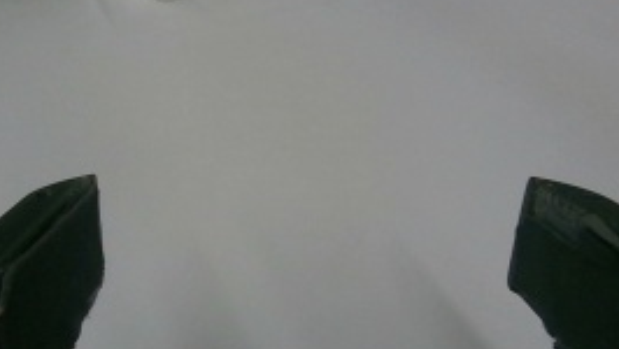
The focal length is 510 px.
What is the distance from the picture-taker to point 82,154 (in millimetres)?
249

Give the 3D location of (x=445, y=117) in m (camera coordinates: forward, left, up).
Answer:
(0.289, -0.074, 0.031)

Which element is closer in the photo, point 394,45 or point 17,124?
point 17,124

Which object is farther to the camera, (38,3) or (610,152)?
(38,3)

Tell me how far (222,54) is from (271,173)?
108 mm

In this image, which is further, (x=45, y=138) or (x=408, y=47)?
(x=408, y=47)

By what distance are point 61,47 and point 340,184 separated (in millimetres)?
207

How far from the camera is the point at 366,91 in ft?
0.985

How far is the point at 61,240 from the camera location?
0.238ft

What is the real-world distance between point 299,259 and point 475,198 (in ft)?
0.302

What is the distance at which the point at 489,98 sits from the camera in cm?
30.3

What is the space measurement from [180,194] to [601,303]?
0.189 meters

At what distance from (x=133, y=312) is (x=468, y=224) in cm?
15.0

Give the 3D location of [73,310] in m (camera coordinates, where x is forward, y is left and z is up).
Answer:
(0.076, 0.037, -0.022)

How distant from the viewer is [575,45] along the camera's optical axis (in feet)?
1.154

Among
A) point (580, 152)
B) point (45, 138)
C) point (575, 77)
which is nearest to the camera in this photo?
point (45, 138)

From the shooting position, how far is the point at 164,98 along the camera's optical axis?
11.15 inches

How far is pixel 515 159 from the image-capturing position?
269 millimetres

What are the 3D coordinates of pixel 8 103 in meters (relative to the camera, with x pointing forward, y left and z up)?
(0.273, 0.173, 0.041)

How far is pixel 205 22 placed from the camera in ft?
1.130

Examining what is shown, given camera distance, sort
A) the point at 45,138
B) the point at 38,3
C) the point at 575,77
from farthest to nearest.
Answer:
the point at 38,3 → the point at 575,77 → the point at 45,138

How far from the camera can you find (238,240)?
0.219m

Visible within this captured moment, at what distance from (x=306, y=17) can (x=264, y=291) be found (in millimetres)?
219
